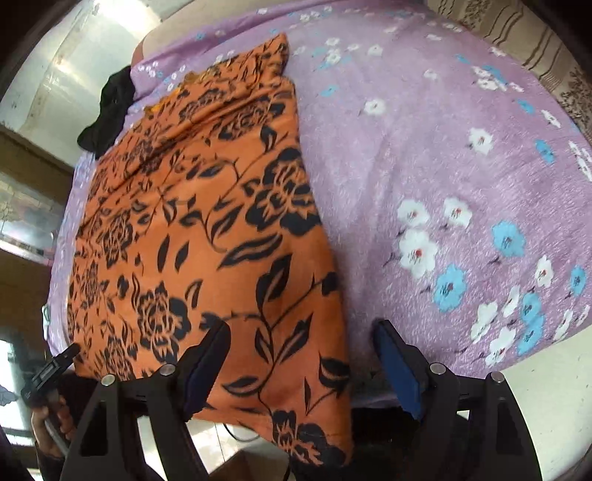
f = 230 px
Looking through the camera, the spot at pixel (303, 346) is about 0.122 m away.
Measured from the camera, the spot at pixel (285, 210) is 0.141 m away.
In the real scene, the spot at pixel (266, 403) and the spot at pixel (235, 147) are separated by 0.202 m, point to point.
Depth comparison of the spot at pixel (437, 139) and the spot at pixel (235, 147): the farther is the spot at pixel (235, 147).
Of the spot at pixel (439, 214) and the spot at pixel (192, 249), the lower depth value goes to the spot at pixel (439, 214).
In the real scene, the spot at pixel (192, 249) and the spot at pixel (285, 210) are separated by 0.080 m, point to point.
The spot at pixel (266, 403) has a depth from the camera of 0.128 m.
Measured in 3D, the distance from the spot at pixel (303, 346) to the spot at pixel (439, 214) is 0.112 m.
